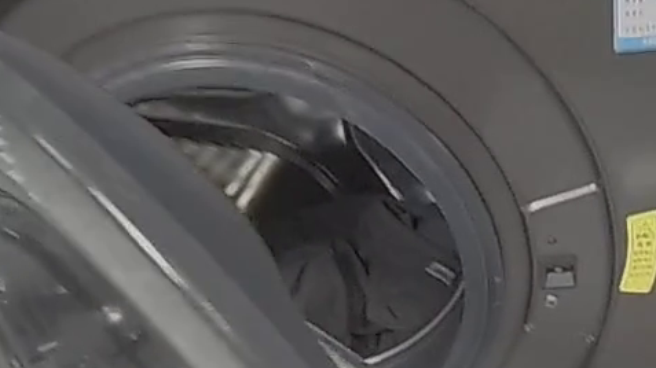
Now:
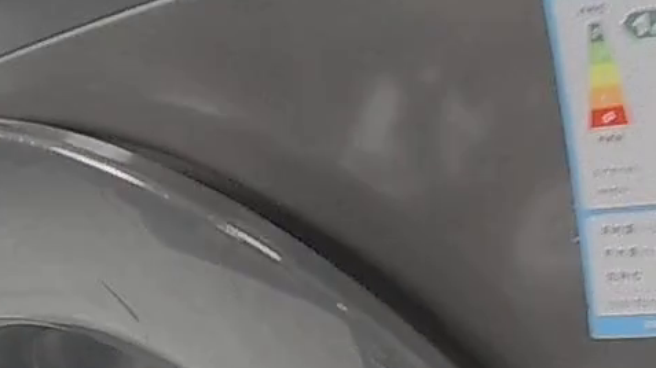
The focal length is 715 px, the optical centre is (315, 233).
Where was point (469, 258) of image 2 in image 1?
[545, 6]
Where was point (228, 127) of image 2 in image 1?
out of view
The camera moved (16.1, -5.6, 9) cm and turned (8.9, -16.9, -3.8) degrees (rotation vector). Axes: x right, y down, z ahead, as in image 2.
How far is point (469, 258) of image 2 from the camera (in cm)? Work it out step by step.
Same point in image 1: (545, 6)
Lens distortion: too large to triangulate
Depth by eye ≈ 19.4 cm
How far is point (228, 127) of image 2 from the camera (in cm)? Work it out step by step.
Same point in image 1: out of view, so can't triangulate
Depth by eye ≈ 21.0 cm
